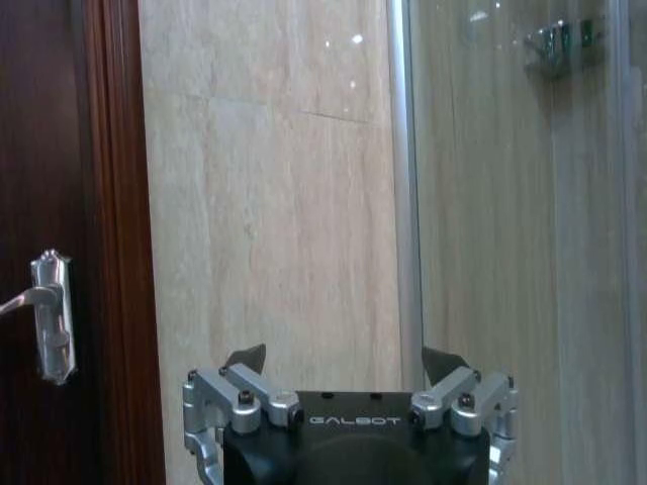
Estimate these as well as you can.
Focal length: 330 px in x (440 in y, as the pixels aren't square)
farther one between pixel (507,157) and pixel (18,150):
pixel (507,157)
camera proximity the door handle seen at (45,315) vs pixel (367,333):
door handle seen at (45,315)
measured depth of pixel (282,301) (mm):
580
measured distance pixel (18,150) to the door handle seen at (45,315) (mm):
181
pixel (345,297) camera distance (mm):
656
lens-to-pixel (304,24) distance (mm):
619
